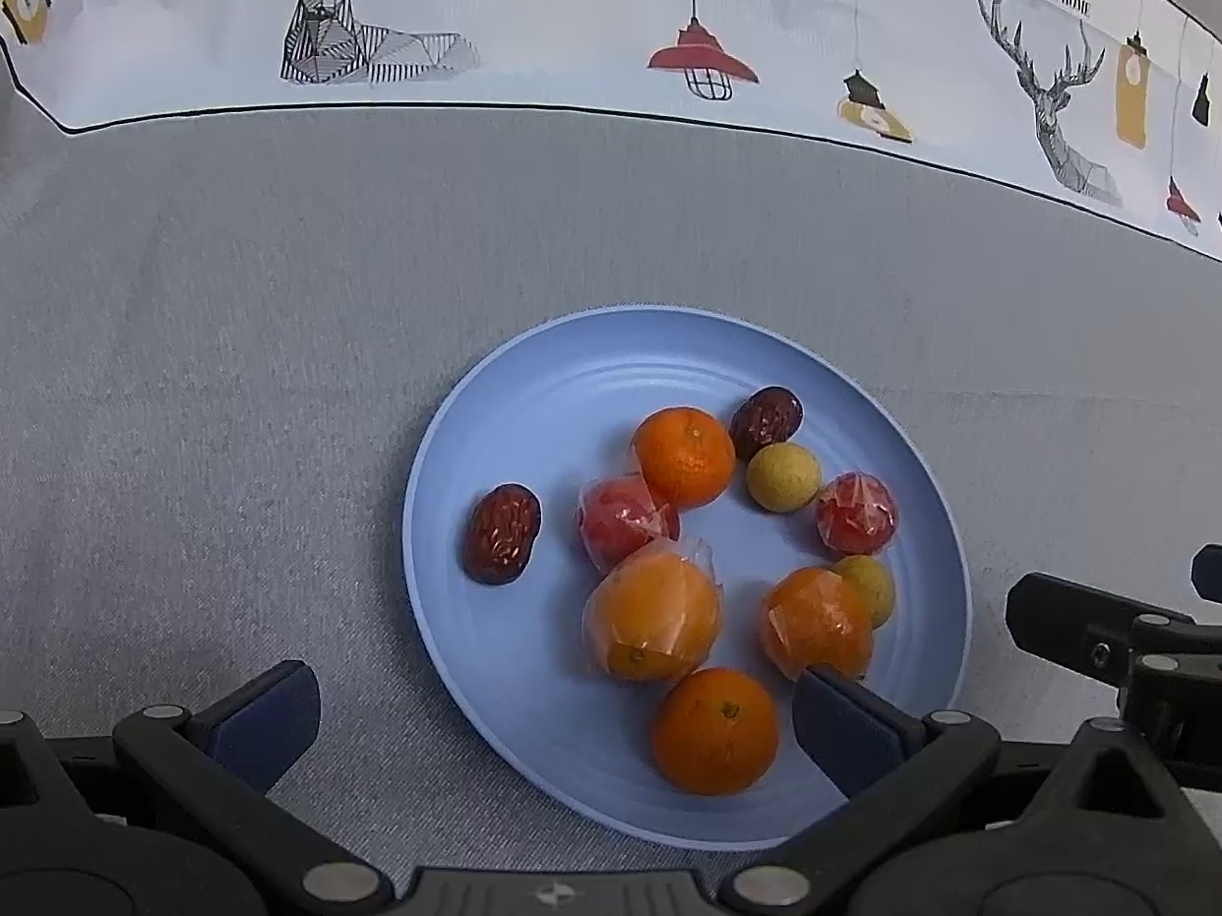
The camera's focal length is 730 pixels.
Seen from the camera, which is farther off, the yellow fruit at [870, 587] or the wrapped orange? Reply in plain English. The farther one is the yellow fruit.
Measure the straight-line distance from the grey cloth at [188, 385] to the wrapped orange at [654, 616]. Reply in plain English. Just about 19.4 cm.
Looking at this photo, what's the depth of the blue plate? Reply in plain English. Roughly 24.9 cm.
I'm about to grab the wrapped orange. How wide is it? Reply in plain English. The wrapped orange: about 4.3 cm.
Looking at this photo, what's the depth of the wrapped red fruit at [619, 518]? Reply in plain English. Estimated at 22.8 cm.
